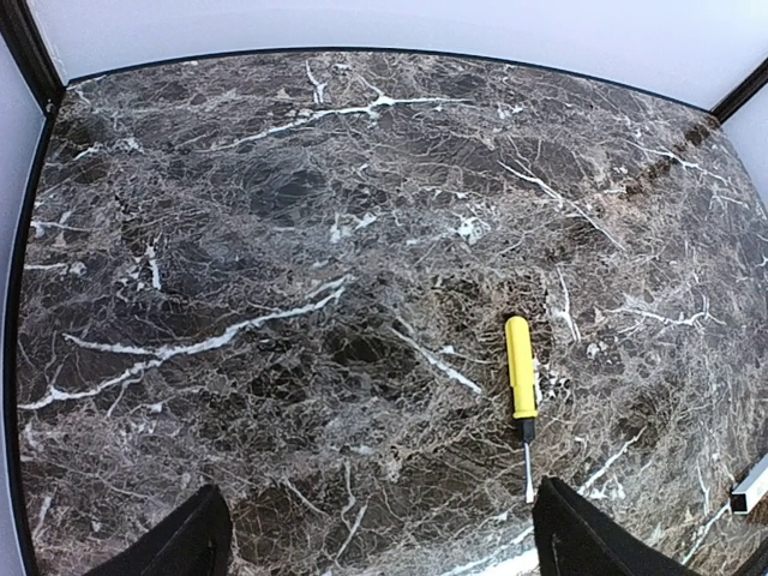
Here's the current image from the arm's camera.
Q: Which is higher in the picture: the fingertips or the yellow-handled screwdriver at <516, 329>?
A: In the picture, the yellow-handled screwdriver at <516, 329> appears higher than the fingertips.
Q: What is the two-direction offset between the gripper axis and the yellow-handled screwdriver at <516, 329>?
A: It's 109 millimetres to the right and 69 millimetres down in the gripper's frame.
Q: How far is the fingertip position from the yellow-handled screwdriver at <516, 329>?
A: 249 millimetres from the fingertips.
